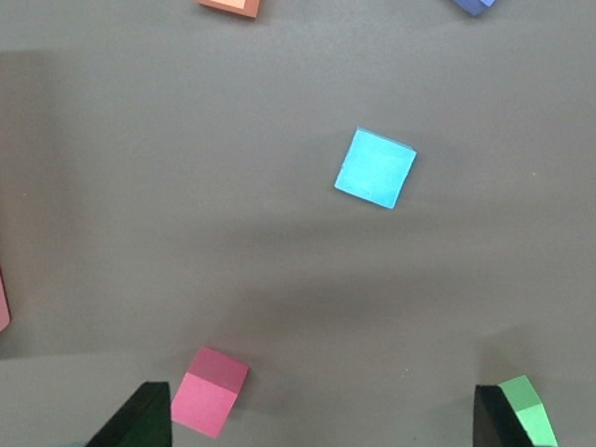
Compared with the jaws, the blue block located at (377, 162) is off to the right.
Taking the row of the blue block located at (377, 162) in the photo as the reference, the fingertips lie below it.
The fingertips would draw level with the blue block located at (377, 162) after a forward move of 13.0 inches.
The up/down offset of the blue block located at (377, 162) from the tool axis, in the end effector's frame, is 2.8 inches up.
